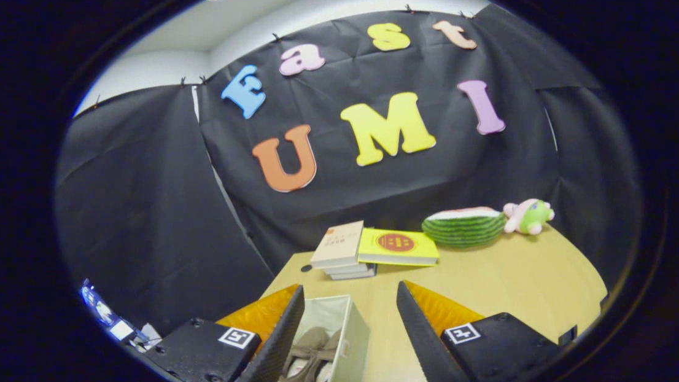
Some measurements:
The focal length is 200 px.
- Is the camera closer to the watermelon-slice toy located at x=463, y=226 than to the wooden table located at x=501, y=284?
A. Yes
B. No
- B
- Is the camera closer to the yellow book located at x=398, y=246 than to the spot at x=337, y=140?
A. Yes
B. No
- A
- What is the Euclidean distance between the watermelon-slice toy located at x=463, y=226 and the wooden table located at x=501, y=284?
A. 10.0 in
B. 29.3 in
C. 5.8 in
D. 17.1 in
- A
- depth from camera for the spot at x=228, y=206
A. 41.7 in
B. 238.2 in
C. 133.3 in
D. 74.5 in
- A
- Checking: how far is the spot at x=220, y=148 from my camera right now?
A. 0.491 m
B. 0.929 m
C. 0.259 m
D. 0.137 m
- B
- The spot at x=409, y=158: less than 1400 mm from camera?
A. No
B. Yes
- B
